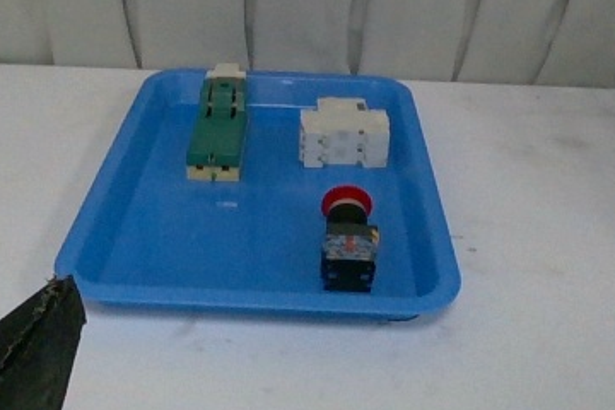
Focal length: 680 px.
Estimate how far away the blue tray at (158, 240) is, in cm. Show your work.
True size ≈ 26.2 cm
Edge pixels: (93, 184), (439, 200)
Size in pixels = √((439 - 93)² + (200 - 184)²) = 346 px
Depth = focal length · true size / size in pixels = 680 · 26.2 / 346 = 51.5 cm
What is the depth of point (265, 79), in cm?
70.0
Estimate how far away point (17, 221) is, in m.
0.53
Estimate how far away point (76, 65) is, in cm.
73.6
